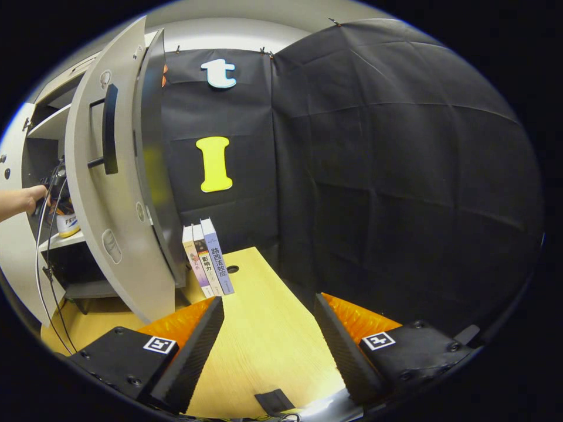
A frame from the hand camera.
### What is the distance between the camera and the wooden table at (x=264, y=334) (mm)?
The wooden table at (x=264, y=334) is at a depth of 369 mm.

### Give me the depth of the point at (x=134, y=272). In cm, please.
The point at (x=134, y=272) is at a depth of 19.3 cm.

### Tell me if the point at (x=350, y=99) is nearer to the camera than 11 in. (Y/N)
N

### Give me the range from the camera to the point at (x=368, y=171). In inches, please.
The point at (x=368, y=171) sits 23.6 in from the camera.

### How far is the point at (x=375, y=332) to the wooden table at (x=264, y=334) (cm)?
Between the point at (x=375, y=332) and the wooden table at (x=264, y=334), the distance is 41.4 cm.

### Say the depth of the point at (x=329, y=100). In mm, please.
From where the picture was taken, the point at (x=329, y=100) is about 618 mm away.

